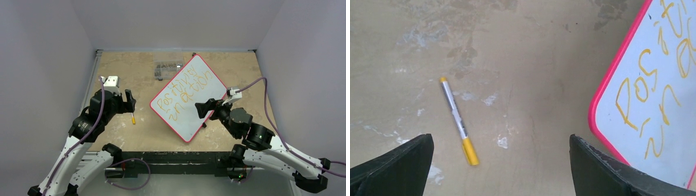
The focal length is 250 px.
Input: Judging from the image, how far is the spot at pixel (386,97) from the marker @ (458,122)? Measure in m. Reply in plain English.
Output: My estimate is 0.114m.
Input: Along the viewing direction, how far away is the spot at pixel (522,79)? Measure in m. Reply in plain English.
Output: Looks like 0.416m.
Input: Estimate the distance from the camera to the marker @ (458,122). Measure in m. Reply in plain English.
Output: 0.375m from the camera.
